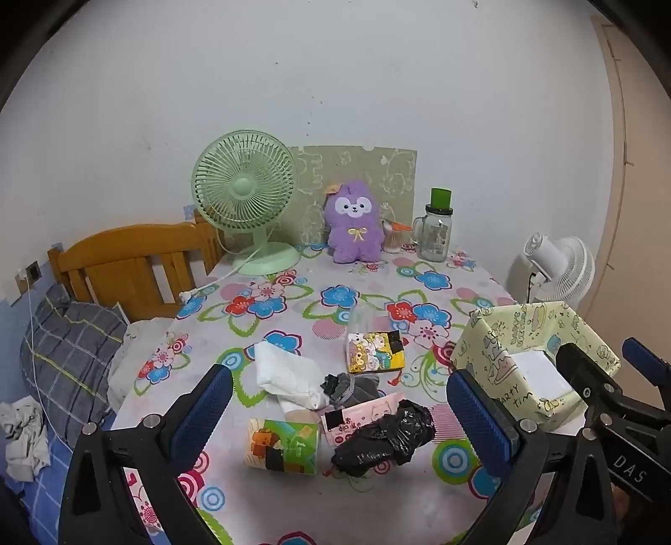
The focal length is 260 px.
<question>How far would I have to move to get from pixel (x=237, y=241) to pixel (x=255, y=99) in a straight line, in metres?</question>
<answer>around 0.424 m</answer>
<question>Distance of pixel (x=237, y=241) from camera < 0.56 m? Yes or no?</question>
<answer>no</answer>
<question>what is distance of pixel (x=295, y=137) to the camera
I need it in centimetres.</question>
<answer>around 58.8 cm</answer>
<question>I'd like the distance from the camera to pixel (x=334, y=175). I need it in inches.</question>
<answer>around 25.6 in</answer>
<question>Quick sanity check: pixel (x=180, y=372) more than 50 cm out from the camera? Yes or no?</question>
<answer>no</answer>
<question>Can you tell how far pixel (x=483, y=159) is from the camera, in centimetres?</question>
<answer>around 62.8 cm</answer>
